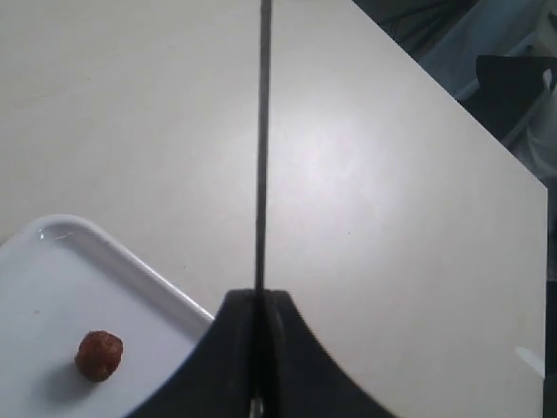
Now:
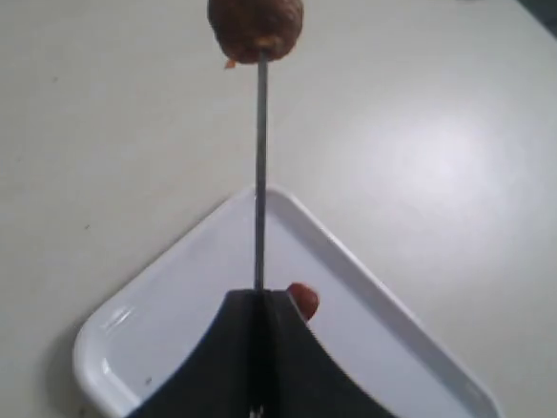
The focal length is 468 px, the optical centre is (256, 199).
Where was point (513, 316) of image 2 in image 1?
[355, 312]
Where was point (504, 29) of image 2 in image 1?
[336, 31]
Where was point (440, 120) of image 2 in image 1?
[275, 124]
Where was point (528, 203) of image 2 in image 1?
[365, 197]
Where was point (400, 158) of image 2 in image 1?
[233, 167]
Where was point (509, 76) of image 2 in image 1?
[343, 76]
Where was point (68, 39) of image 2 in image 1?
out of view
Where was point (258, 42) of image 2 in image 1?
moved
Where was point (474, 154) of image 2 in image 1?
[311, 155]
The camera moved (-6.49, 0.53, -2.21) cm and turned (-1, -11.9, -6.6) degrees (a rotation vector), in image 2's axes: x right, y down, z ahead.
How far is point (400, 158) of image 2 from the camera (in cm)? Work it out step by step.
Same point in image 1: (233, 167)
Lens distortion: small
With the camera's turn undone = (233, 167) rotated by (1, 11.9, 6.6) degrees = (335, 162)
Shift in x = 335 - 400 = -65 px
Pixels from centre = 335 - 256 = 79 px
Depth = (focal length * move right - pixels from centre * move ahead) / shift = (468 * (-6.49) - 79 * (-2.21)) / (-65) = (-3037.32 - (-174.59)) / (-65) = -2862.73 / (-65) = 44.0 cm
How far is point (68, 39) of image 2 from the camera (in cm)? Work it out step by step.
Same point in image 1: out of view, so can't triangulate
Estimated depth ≈ 35.2 cm
